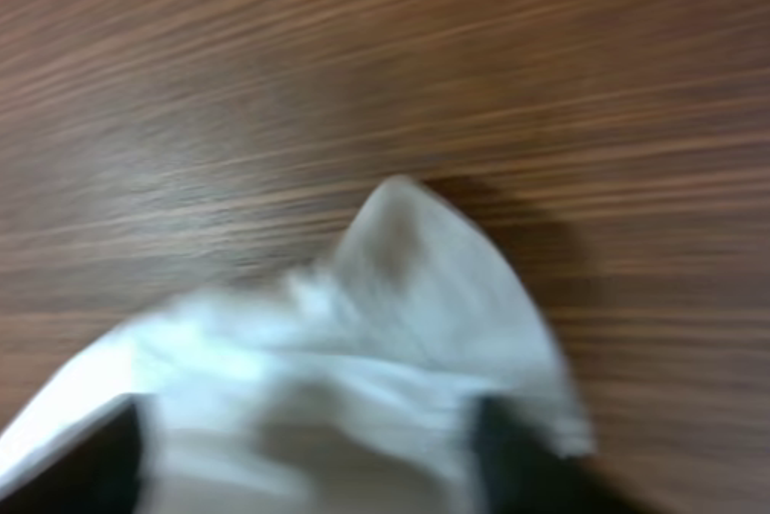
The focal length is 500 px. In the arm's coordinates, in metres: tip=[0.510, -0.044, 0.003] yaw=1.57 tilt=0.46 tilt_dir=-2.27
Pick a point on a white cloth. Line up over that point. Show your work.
White cloth: at (311, 377)
Going straight down, the gripper lands at: (334, 401)
Error right in the picture ≈ -0.005 m
Error up in the picture ≈ 0.005 m
Picture right, in the arm's axes = (cos(yaw), sin(yaw)) = (cos(1.57), sin(1.57)) = (0.001, 1.000)
Picture up, in the arm's axes = (-sin(yaw), cos(yaw)) = (-1.000, 0.001)
Move = error right × picture right + error up × picture up = -0.005 × (0.001, 1.000) + 0.005 × (-1.000, 0.001) = (-0.005, -0.005) m
Goal = tip + move = (0.510, -0.044) + (-0.005, -0.005) = (0.505, -0.049) m
Length of the move = √((-0.005)² + (-0.005)²) = 0.007 m
Lined up to begin with (within 0.02 m)? 0.007 < 0.02, so yes
